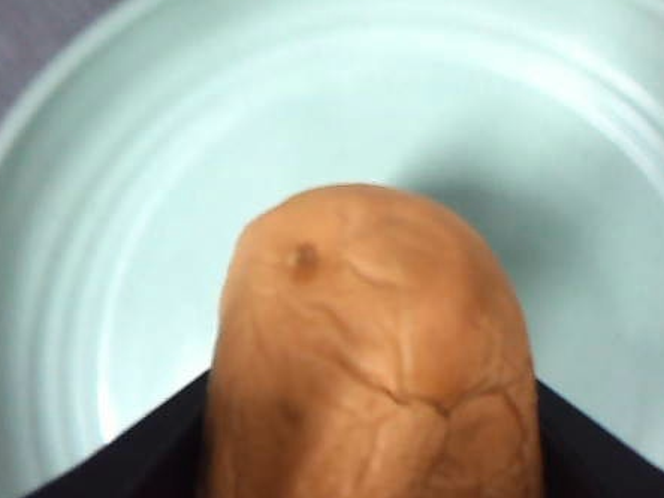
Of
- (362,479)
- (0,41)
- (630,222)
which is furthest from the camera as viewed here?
(0,41)

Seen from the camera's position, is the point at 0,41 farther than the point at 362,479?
Yes

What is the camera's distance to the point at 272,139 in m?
0.167

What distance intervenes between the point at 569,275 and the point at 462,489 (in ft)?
0.278

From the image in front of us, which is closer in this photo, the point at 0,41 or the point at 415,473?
the point at 415,473

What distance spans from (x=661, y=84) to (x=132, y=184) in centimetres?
12.6

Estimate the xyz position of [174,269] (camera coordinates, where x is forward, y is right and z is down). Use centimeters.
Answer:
(16.8, -3.9, 0.5)

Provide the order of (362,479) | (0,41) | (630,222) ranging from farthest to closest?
(0,41) > (630,222) > (362,479)

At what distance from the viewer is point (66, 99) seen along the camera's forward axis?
6.39 inches

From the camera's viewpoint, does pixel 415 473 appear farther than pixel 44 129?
No

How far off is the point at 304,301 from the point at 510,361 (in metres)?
0.028

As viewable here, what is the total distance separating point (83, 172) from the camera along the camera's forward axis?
0.551 feet

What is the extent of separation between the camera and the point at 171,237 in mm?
169

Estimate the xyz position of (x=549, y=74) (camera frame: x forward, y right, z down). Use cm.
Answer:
(15.3, 5.0, -4.1)

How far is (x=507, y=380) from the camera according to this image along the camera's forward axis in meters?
0.086

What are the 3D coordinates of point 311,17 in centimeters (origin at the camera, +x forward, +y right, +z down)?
(16.3, -0.5, -5.6)

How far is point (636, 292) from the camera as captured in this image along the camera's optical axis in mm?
148

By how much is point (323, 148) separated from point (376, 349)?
0.300 ft

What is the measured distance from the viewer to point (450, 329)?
3.27 inches

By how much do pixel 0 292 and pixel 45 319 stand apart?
1.2 cm

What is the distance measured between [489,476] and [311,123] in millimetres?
105

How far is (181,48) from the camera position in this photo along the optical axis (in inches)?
6.48

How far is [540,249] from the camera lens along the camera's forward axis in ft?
0.503
